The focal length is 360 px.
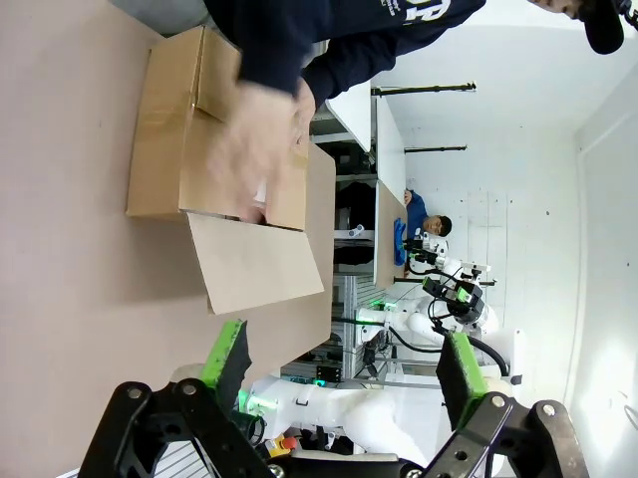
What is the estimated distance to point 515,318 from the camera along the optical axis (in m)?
3.050

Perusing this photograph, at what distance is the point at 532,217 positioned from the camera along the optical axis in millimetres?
3063

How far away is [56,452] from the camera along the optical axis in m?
0.291

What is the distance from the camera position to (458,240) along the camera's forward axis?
3364 mm

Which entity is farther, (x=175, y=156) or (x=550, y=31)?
(x=550, y=31)

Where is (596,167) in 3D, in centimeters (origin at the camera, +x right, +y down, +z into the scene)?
(248.2, -68.6, 251.1)

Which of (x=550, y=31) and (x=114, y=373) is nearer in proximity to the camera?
(x=114, y=373)

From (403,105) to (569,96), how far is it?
150.2 cm

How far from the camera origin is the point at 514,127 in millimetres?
3036

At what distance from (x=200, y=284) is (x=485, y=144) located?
3.476 m

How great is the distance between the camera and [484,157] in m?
3.293

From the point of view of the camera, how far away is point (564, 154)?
2.942 metres

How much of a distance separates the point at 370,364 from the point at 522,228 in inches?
82.25

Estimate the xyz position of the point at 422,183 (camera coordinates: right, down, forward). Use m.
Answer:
(1.049, -0.619, 3.557)

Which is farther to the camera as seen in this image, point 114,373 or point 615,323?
point 615,323

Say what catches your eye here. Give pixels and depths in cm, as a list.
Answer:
- box (160,130): 39.9 cm

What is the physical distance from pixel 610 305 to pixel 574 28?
6.899 feet

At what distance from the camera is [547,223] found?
9.815 ft
